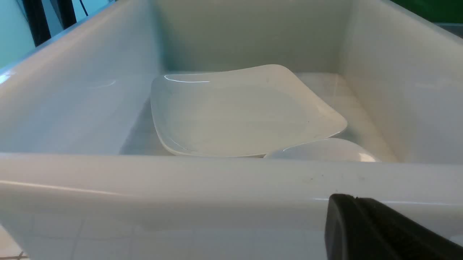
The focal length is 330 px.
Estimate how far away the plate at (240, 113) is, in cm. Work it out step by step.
Actual span ≈ 24.8 cm
Edge pixels: (153, 121), (327, 104)
Span in the image = √((327 − 153)² + (121 − 104)²) = 175 px
Distance from the camera = focal length × actual span / span in the image = 330 × 24.8 / 175 = 46.8 cm
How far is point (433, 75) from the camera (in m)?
0.34
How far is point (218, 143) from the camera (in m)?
0.40
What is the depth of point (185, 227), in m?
0.15
